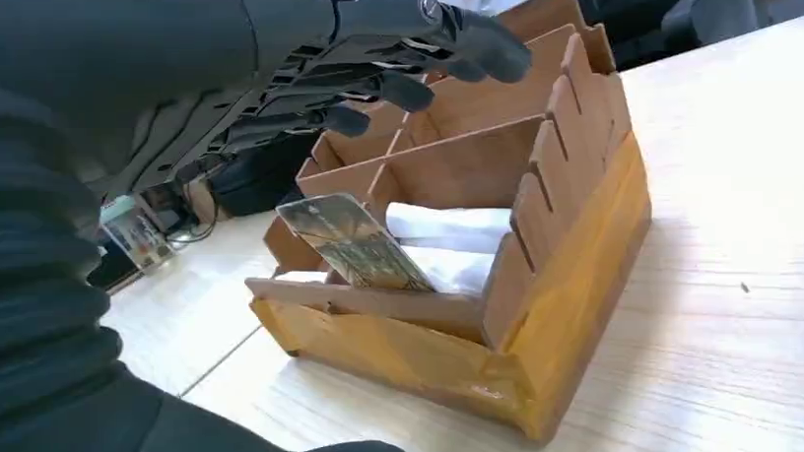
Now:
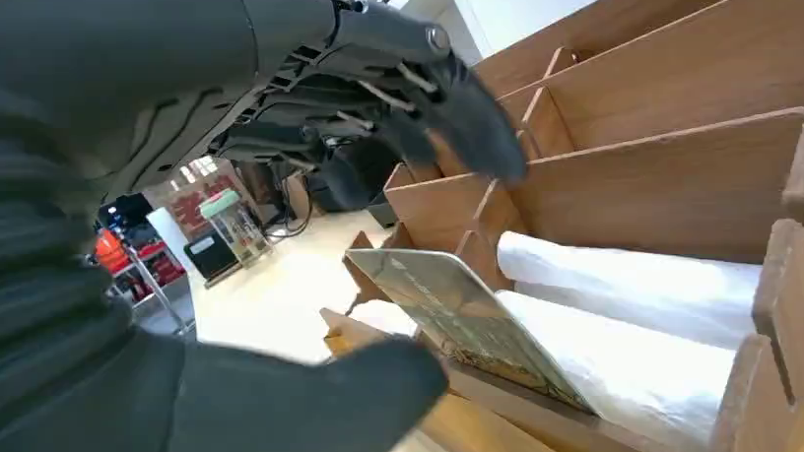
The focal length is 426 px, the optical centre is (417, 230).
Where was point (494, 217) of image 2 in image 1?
[382, 192]
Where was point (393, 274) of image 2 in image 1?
[310, 220]
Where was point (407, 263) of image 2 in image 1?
[319, 207]
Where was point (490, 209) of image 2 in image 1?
[379, 185]
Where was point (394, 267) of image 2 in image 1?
[311, 213]
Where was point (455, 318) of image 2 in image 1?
[352, 244]
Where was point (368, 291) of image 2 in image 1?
[285, 264]
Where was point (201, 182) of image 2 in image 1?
hidden
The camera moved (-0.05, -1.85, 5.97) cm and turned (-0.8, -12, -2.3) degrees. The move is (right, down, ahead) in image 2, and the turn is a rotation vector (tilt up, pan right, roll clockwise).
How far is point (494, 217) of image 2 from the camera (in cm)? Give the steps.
In image 1: (382, 192)
Lens distortion: small
Without the rotation = (382, 192) rotated by (0.8, 12, 2.3) degrees = (473, 186)
Shift in y = 186 − 217 = -31 px
Pixels from centre = 186 − 230 = -44 px
Depth = (focal length × move down − pixels from centre × move ahead) / shift = (426 × (-1.85) − (-44) × 5.97) / (-31) = (-788.1 − (-262.68)) / (-31) = -525.42 / (-31) = 16.9 cm
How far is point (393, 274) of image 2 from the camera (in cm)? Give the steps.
In image 1: (310, 220)
Lens distortion: small
Without the rotation = (310, 220) rotated by (0.8, 12, 2.3) degrees = (402, 212)
Shift in y = 212 − 274 = -62 px
Pixels from centre = 212 − 230 = -18 px
Depth = (focal length × move down − pixels from centre × move ahead) / shift = (426 × (-1.85) − (-18) × 5.97) / (-62) = (-788.1 − (-107.46)) / (-62) = -680.64 / (-62) = 11.0 cm
